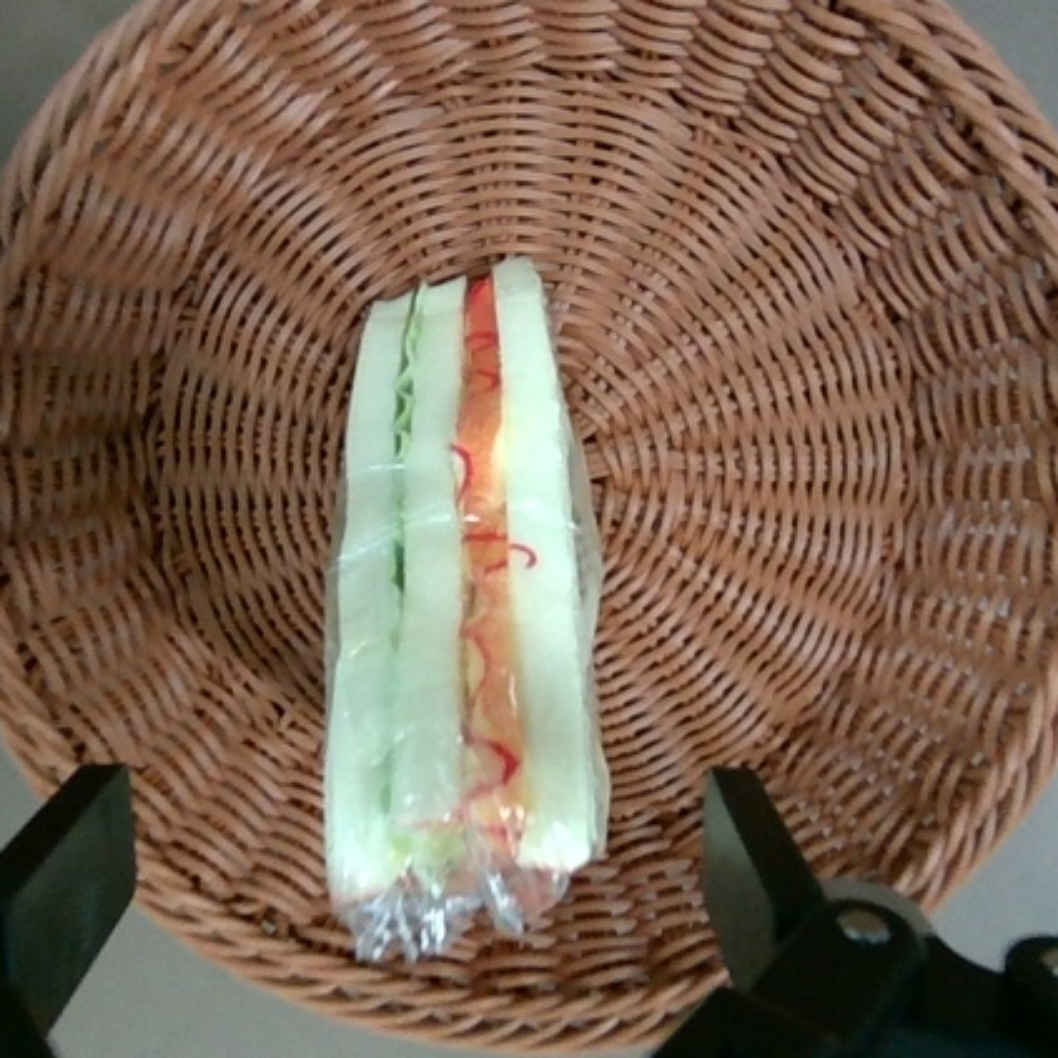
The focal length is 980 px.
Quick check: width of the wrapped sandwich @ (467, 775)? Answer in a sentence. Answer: It measures about 53 mm.
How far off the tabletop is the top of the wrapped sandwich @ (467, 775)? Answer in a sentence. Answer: It reaches 126 mm.
